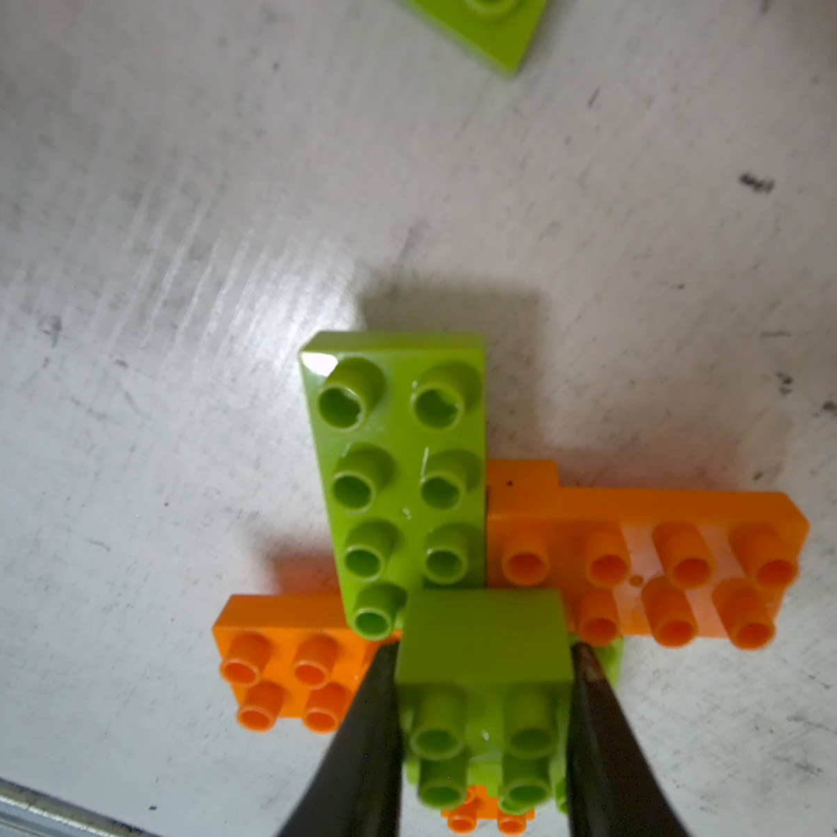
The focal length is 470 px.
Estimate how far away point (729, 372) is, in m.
0.10
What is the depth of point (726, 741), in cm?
16.2
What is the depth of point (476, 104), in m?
0.08
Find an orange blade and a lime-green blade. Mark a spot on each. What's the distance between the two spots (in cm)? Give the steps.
Orange blade: pixel (646, 559), depth ≈ 10.0 cm
Lime-green blade: pixel (398, 472), depth ≈ 8.9 cm
Gap in the image plane ≈ 5.4 cm
Depth gap = 10.0 - 8.9 = 1.1 cm
Total distance = √(gap in the image plane² + depth gap²) = √(5.4² + 1.1²) = 5.5 cm
